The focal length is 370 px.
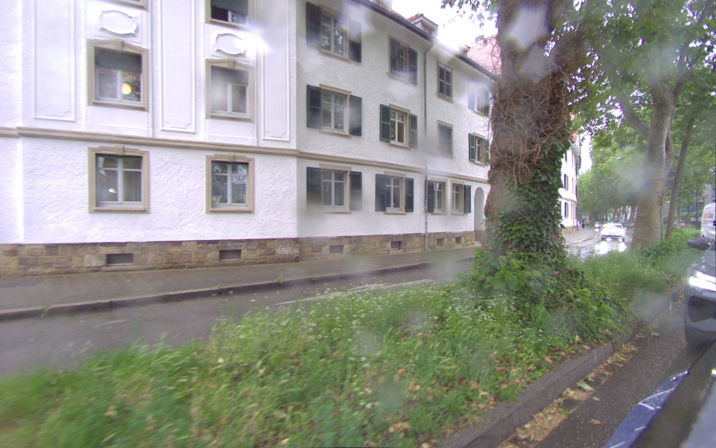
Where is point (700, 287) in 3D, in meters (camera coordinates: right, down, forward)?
(3.78, 0.71, 4.03)

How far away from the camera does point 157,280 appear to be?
9.33 m

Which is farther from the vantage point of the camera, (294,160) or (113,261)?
(294,160)

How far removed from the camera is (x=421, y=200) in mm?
17852

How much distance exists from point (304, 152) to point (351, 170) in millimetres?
2184

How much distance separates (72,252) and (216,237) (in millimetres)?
3846

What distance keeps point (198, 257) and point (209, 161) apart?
9.84 ft

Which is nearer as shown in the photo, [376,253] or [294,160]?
[294,160]

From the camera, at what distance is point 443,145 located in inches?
758

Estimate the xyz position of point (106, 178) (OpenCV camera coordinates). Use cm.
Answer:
(-755, -121, 1130)

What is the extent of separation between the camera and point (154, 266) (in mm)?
11219

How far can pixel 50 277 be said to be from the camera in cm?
986

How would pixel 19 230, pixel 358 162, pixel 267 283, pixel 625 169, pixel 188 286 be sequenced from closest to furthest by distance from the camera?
pixel 188 286
pixel 267 283
pixel 19 230
pixel 358 162
pixel 625 169

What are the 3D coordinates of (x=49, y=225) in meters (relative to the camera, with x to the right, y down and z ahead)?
(-8.44, 0.15, 10.28)

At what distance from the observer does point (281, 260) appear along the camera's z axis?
12.8m

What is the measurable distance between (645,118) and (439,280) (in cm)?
862

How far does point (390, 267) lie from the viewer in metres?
12.2

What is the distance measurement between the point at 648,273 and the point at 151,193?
12707 millimetres

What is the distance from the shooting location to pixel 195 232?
11.8m

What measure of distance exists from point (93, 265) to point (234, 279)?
14.5 ft

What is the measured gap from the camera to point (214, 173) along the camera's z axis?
12.2m

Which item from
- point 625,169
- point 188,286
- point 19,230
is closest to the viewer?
point 188,286

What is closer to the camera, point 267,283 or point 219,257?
point 267,283
